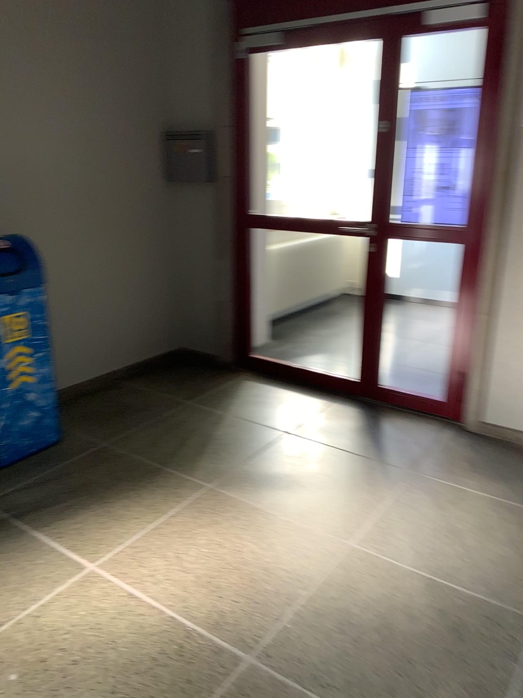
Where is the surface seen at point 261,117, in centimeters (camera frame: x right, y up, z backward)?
(-1, 160, -405)

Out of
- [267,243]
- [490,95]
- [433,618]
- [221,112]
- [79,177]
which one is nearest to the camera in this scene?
[433,618]

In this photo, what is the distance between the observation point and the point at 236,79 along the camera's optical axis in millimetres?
3664

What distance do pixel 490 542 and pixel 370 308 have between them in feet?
5.23

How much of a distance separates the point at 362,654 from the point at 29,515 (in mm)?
1471

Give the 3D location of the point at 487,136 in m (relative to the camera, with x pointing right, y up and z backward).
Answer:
(1.11, 1.04, -2.87)

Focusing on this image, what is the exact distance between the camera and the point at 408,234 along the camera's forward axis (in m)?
3.31

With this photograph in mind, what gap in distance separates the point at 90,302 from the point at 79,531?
174cm

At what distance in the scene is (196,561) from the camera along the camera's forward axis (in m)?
2.18

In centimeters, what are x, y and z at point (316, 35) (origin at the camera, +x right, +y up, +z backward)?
(30, 176, -329)

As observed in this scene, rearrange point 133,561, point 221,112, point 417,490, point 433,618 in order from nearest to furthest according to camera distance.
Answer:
point 433,618
point 133,561
point 417,490
point 221,112

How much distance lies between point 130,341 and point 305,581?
95.0 inches

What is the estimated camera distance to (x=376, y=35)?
10.2 feet

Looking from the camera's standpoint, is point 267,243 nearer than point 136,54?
No

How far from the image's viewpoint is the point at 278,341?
16.1 feet

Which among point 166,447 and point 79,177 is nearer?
point 166,447

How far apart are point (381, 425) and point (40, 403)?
6.07 ft

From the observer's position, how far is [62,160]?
11.0 feet

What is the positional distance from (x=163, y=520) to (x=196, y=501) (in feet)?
0.62

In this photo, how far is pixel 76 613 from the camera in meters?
1.93

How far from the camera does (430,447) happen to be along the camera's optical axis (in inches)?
121

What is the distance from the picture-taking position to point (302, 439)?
3154mm

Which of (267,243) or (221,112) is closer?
(221,112)
